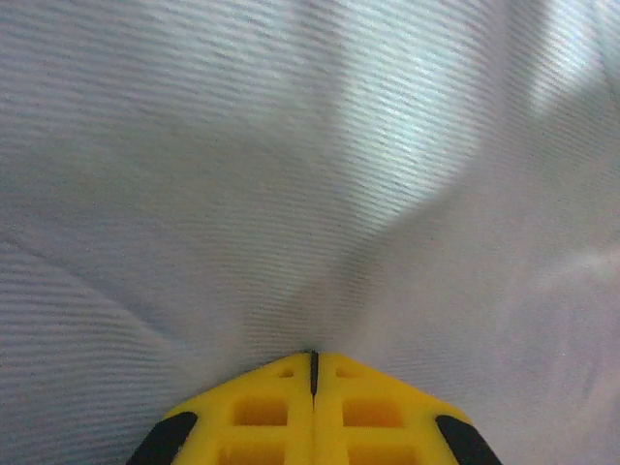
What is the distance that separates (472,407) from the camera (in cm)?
12.2

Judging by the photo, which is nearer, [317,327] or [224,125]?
[224,125]

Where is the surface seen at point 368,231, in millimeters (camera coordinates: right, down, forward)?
(13, 0, 84)

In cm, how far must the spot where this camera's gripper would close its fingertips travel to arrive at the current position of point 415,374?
3.2

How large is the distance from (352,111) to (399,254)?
0.036m

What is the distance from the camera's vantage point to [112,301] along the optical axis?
0.212ft

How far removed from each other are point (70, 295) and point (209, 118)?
37 millimetres

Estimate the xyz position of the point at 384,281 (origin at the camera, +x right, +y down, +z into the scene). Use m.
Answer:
(0.018, 0.012, 0.091)

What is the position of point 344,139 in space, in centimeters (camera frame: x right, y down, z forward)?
(0.7, -1.8, 7.5)

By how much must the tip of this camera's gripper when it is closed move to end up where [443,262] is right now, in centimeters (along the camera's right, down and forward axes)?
(3.3, -2.2, 0.3)

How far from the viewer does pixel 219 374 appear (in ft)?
0.254

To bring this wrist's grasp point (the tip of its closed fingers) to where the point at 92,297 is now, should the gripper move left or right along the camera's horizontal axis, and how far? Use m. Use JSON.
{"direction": "left", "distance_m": 0.037}

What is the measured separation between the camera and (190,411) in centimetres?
6.4

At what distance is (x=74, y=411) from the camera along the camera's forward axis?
0.064 m

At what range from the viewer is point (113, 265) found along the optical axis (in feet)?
0.206

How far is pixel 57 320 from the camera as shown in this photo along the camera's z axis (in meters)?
0.060

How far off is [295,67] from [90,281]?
51mm

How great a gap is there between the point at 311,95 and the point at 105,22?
0.034 m

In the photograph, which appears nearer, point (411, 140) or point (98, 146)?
point (98, 146)

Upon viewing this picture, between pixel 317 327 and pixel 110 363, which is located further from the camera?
pixel 317 327

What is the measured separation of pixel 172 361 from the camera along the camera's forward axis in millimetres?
71

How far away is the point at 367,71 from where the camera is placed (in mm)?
73

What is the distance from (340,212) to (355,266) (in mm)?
14

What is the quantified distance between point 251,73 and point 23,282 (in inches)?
1.93
